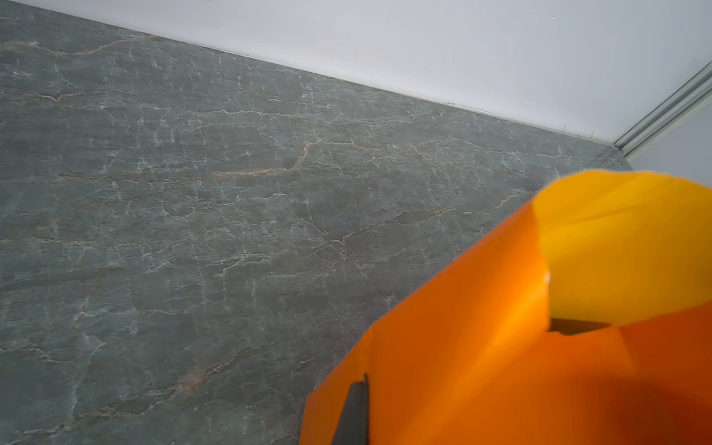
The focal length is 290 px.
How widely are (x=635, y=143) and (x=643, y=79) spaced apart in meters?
0.132

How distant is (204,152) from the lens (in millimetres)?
294

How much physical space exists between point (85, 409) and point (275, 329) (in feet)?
0.374

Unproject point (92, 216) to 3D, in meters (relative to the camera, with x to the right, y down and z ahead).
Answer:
(-0.205, -0.004, 0.233)

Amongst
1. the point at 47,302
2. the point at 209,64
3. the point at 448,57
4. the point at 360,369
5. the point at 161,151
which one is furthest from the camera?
the point at 448,57

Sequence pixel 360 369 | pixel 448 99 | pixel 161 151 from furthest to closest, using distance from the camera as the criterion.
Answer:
1. pixel 448 99
2. pixel 161 151
3. pixel 360 369

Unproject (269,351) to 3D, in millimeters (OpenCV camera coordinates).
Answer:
(-63, 89, 215)

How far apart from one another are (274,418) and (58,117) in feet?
1.014

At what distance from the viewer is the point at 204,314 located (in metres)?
0.217

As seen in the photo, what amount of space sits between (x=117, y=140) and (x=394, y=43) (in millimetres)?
353

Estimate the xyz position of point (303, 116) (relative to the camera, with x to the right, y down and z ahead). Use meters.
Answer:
(-0.064, -0.119, 0.361)

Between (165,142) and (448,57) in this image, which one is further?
(448,57)

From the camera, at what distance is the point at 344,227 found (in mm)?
292

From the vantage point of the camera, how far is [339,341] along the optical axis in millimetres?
232

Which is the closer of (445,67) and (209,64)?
(209,64)

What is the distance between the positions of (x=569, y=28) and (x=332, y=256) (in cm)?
47.8

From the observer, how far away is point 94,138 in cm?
27.0

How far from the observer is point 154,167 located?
271 mm

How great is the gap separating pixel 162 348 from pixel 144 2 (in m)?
0.380

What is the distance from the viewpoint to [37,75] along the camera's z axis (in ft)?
0.950

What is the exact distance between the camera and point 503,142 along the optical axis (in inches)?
18.00

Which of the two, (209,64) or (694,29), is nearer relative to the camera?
(209,64)

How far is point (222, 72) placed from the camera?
363mm
